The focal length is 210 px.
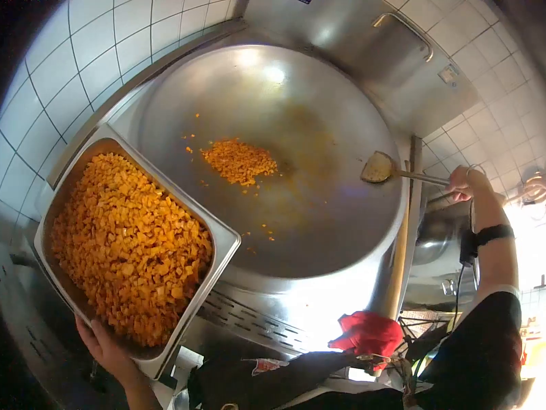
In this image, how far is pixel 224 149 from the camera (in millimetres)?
701

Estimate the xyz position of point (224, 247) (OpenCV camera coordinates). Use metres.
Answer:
(-0.062, 0.053, 0.255)

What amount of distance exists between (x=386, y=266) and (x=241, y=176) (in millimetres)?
566

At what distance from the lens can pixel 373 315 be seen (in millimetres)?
464

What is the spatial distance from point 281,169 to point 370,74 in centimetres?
78.6

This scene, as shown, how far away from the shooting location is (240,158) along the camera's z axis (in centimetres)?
71.3

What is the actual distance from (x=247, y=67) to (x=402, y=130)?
0.770 metres

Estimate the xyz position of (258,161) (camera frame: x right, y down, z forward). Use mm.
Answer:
(-56, -162, 763)

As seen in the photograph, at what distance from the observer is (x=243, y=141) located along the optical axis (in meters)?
0.782

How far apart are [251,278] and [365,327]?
33.1 cm

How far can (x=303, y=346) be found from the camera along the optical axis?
1.410ft

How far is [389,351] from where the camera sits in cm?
38.3

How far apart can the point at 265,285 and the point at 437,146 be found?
1121mm

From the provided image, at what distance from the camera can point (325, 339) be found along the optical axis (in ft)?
1.486

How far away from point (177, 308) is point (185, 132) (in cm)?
53.4

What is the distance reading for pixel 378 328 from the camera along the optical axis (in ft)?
1.400

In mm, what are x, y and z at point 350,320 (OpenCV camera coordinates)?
(201, 313, 476)

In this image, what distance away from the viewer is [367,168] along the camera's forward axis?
2.364 feet
